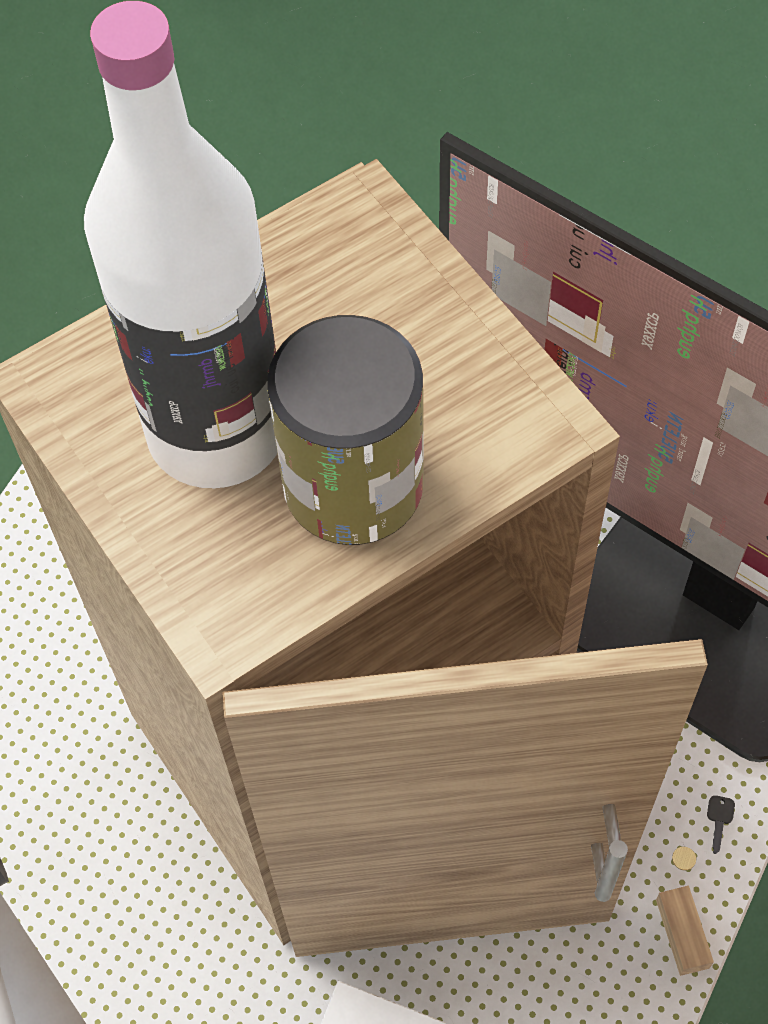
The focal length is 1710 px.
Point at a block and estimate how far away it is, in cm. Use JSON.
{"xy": [684, 930], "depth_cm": 128.9}
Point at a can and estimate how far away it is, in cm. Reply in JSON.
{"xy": [348, 427], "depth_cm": 79.1}
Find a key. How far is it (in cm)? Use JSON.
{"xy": [720, 817], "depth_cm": 134.7}
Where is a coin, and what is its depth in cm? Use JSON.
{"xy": [684, 858], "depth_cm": 133.4}
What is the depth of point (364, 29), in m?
2.570
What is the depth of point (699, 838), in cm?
134.4
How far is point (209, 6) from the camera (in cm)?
259.8
